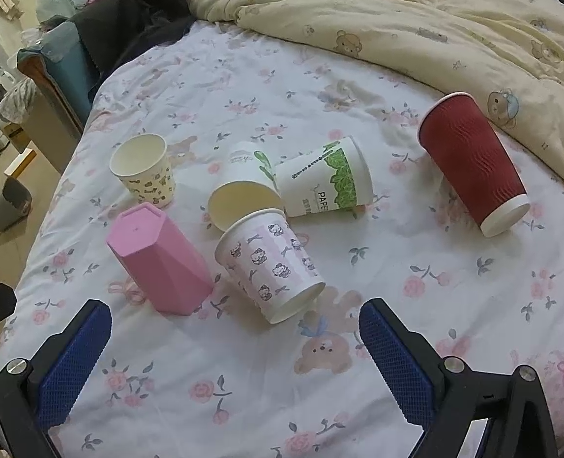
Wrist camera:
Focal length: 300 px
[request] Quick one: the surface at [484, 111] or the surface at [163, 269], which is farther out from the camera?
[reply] surface at [484, 111]
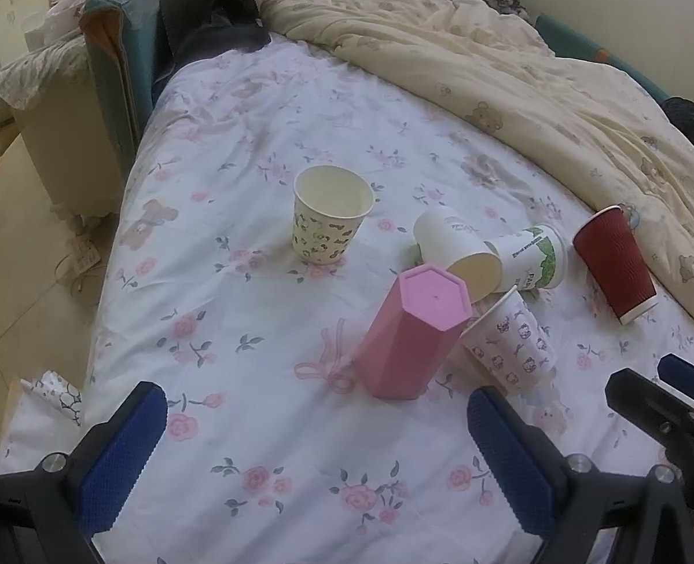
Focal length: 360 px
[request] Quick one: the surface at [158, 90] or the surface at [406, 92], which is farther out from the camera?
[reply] surface at [406, 92]
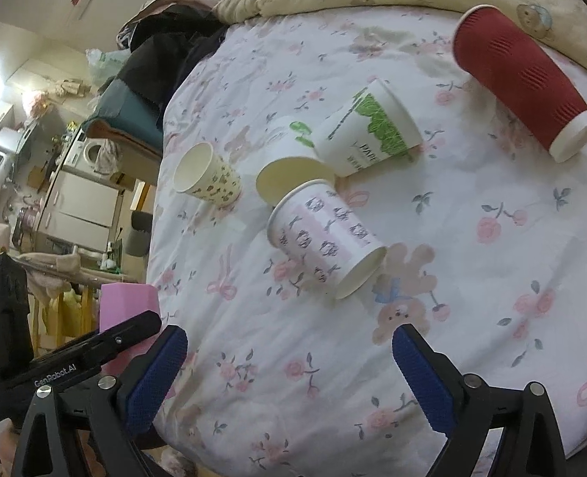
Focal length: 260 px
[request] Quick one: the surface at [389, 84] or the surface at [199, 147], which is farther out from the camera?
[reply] surface at [199, 147]
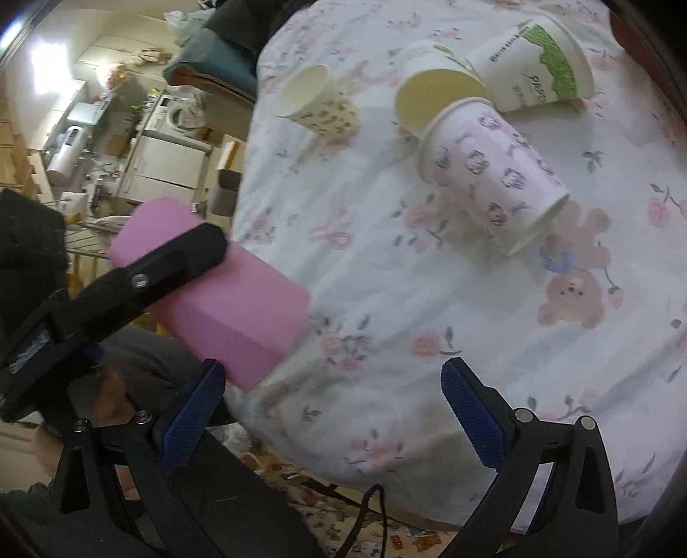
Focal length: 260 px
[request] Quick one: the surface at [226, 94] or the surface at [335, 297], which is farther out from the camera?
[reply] surface at [226, 94]
